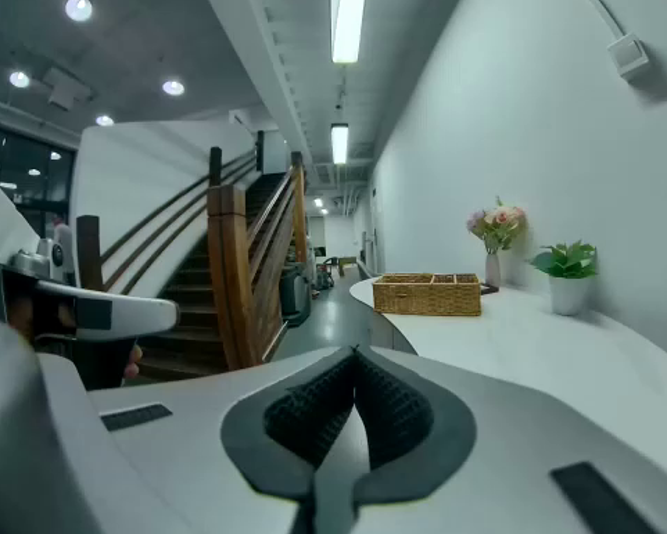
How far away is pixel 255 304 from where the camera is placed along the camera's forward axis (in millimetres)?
1492

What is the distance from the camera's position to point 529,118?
437 mm

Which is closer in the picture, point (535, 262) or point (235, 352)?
point (535, 262)

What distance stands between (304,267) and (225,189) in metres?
1.91

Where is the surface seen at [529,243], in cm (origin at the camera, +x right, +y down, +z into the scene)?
(69.0, -6.9, 56.2)

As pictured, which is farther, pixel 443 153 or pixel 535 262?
pixel 443 153

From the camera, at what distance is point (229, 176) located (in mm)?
3644

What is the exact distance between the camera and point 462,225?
1009 mm

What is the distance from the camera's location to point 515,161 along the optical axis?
1.837ft

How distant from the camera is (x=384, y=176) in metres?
2.84

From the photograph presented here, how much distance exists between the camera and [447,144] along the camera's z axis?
3.415 feet

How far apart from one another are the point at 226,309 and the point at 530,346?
125.8cm

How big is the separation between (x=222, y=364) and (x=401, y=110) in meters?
2.85

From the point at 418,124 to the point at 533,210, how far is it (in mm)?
1344

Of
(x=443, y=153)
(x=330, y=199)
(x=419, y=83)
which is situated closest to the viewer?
(x=443, y=153)

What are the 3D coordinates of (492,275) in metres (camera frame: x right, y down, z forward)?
(0.603, 0.043, 0.673)

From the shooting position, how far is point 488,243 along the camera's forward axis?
670mm
